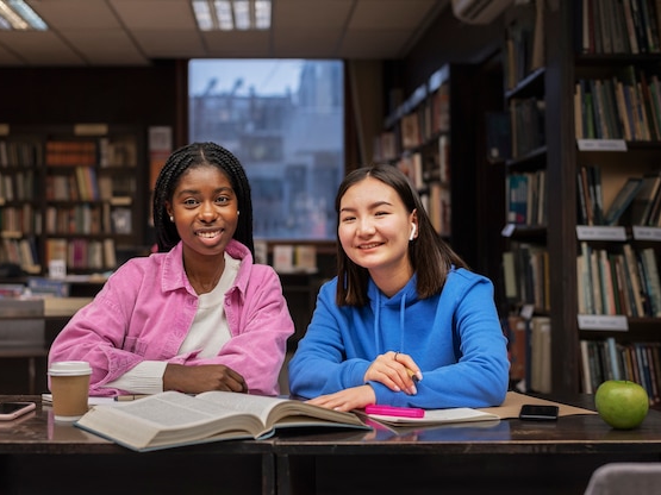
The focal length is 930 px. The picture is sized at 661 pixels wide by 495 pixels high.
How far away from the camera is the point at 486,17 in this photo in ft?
17.7

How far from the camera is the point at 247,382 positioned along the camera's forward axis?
1.86 meters

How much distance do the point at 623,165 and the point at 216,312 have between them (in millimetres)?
2547

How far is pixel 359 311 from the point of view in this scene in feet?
6.44

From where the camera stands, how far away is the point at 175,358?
192cm

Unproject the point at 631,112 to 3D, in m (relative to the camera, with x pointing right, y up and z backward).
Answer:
(1.24, 0.56, -3.84)

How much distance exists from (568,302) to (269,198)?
5.91 meters

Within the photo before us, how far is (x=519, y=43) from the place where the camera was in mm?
4578

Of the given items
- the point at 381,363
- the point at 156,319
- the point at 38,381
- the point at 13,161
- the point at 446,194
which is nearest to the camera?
the point at 381,363

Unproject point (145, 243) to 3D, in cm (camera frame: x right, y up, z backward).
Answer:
(-177, 4, -890)

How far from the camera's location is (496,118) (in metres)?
4.69

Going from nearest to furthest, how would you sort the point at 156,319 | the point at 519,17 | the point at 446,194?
1. the point at 156,319
2. the point at 519,17
3. the point at 446,194

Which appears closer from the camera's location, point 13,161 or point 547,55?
point 547,55

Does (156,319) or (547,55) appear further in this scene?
(547,55)

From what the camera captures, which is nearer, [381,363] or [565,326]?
[381,363]

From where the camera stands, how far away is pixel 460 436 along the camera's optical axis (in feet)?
4.40

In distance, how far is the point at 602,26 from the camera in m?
3.83

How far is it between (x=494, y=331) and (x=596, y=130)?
7.56 feet

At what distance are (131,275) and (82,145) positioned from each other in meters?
7.25

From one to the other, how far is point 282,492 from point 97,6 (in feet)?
20.3

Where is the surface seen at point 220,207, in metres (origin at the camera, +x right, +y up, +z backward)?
(-0.23, 0.08, -1.97)

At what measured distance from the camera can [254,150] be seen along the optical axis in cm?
948

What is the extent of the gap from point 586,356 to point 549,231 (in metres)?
0.57
